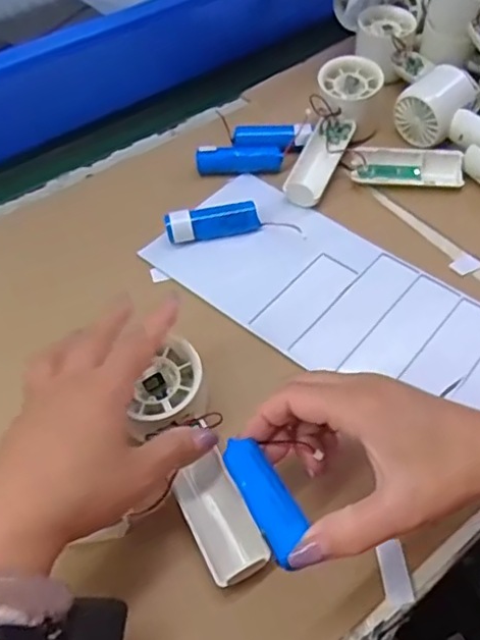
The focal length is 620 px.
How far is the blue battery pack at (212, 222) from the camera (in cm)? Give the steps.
Edge pixels: (165, 230), (259, 216)
True size ≈ 7.5 cm
Size in the image = √((259 − 165)² + (230 − 216)²) = 95 px
Depth = focal length × true size ÷ size in the image = 620 × 7.5 ÷ 95 = 48.9 cm
